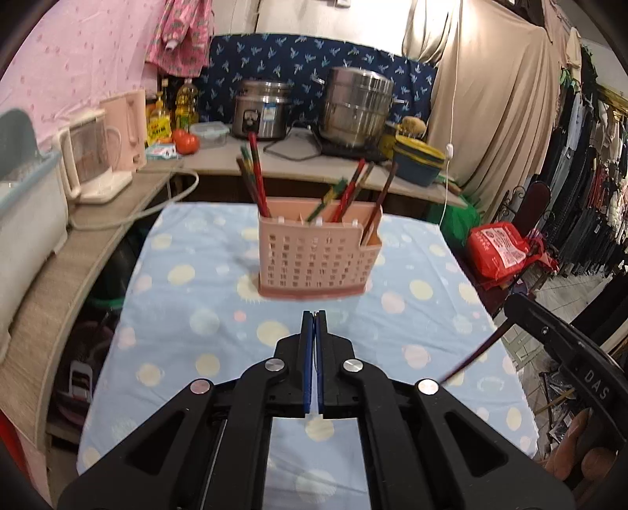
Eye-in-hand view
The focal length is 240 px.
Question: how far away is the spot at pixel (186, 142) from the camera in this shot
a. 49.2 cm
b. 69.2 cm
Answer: b.

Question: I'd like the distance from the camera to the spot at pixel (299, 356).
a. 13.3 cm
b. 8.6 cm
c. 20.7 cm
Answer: b.

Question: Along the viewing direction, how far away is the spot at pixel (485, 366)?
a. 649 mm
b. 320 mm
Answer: b.

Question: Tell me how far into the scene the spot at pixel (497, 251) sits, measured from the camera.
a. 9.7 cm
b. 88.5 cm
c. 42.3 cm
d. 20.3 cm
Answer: b.

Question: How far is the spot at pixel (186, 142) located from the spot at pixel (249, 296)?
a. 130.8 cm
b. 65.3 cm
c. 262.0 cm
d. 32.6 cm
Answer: b.

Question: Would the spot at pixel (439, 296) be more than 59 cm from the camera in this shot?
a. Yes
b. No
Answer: b.

